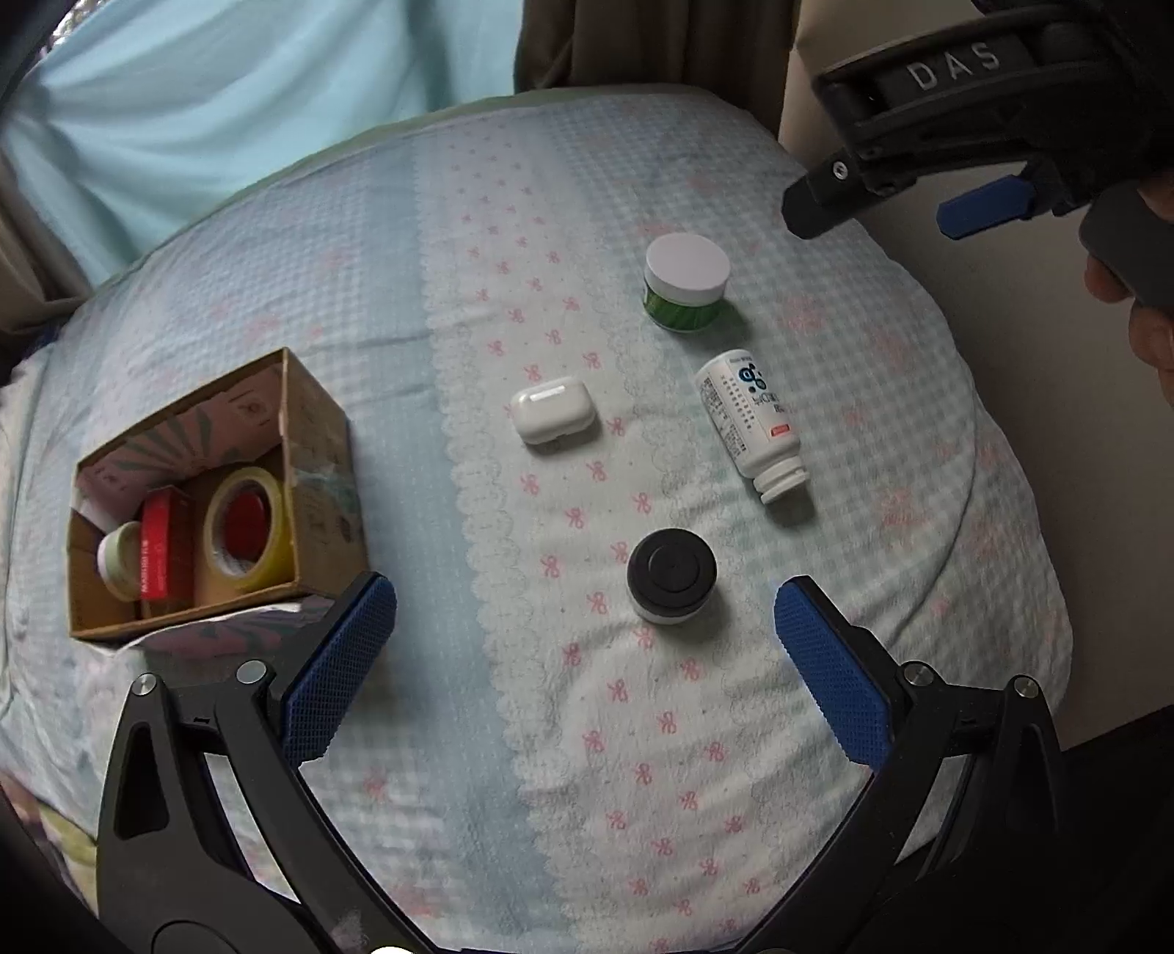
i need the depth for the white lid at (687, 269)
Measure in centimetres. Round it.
Approx. 33 centimetres.
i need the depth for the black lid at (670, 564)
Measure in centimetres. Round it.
Approx. 25 centimetres.
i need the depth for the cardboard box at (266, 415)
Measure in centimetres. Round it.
Approx. 29 centimetres.
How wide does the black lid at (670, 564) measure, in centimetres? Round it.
Approx. 5 centimetres.
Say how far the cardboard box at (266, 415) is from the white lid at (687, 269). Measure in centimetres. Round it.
Approx. 35 centimetres.
